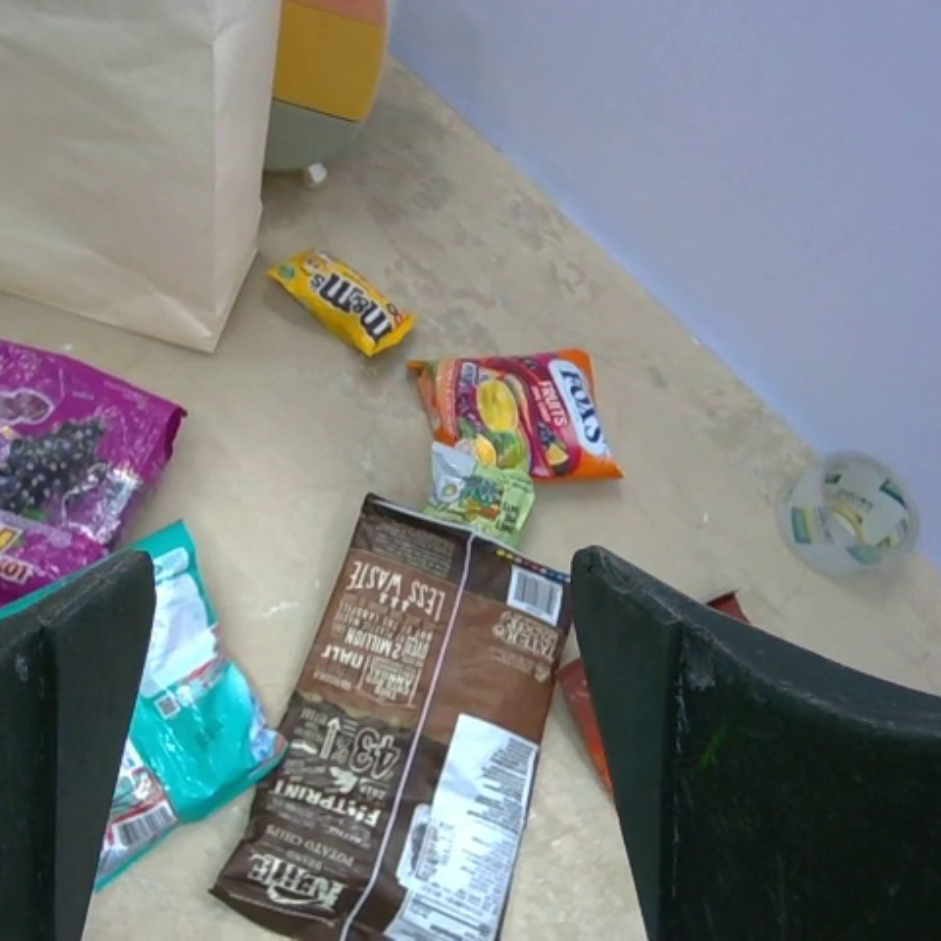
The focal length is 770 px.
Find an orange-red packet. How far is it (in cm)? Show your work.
Position in the image: (522, 412)
Edges: (432, 425), (597, 413)
Size in pixels = √((597 - 432)² + (425 - 413)²) = 165 px
Real size ≈ 13.1 cm
Distance = focal length · real size / size in pixels = 770 · 13.1 / 165 = 61.1 cm
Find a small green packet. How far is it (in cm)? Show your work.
Position in the image: (483, 498)
Edges: (433, 479), (528, 512)
Size in pixels = √((528 - 433)² + (512 - 479)²) = 101 px
Real size ≈ 7.3 cm
Distance = focal length · real size / size in pixels = 770 · 7.3 / 101 = 55.7 cm
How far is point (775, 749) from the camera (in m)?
0.08
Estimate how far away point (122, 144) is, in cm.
44.5
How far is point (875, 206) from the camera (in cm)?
56.5
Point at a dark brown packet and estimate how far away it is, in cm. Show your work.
Position in the image: (440, 638)
Edges: (291, 700), (530, 793)
Size in pixels = √((530 - 291)² + (793 - 700)²) = 256 px
Real size ≈ 16.3 cm
Distance = focal length · real size / size in pixels = 770 · 16.3 / 256 = 49.0 cm
